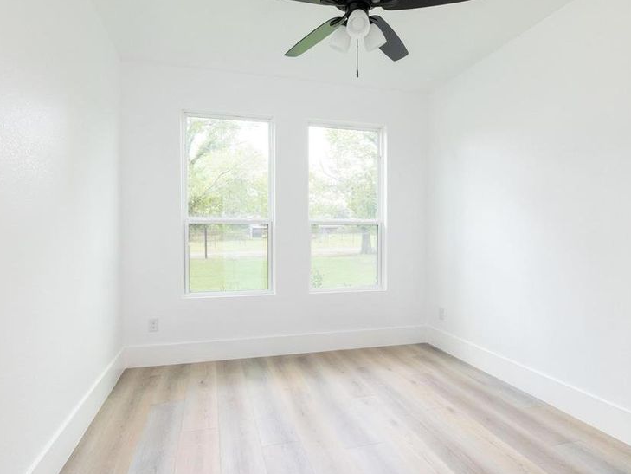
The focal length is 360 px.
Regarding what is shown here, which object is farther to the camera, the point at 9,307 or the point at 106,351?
the point at 106,351

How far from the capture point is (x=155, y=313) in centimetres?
316

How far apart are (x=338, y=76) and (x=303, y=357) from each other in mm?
2692

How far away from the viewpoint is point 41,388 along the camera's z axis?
160 centimetres

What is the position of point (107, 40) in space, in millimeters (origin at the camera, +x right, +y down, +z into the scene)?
(-1557, -1470, 2680)

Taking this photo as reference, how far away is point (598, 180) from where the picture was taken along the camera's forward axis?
223cm

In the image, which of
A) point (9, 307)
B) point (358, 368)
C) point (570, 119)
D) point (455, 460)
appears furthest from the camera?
point (358, 368)

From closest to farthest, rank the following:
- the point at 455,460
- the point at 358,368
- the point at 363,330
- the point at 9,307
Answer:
the point at 9,307 < the point at 455,460 < the point at 358,368 < the point at 363,330

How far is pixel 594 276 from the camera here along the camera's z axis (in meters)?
2.24

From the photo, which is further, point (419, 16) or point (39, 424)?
point (419, 16)

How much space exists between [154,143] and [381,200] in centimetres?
230

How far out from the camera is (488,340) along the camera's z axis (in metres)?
3.07

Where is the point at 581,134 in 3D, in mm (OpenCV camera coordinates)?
(1711, -657, 2335)

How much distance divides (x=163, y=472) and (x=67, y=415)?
0.63m

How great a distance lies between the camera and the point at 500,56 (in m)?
2.95

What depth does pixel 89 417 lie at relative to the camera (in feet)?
7.17

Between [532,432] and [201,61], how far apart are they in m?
3.65

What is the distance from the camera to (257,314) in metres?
3.41

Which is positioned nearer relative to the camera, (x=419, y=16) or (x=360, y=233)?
(x=419, y=16)

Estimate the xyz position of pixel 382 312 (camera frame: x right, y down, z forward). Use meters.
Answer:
(0.70, 0.80, 3.78)

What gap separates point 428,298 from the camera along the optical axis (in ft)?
12.8

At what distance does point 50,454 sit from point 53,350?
0.48 m

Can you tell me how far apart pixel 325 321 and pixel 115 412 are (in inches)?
76.1
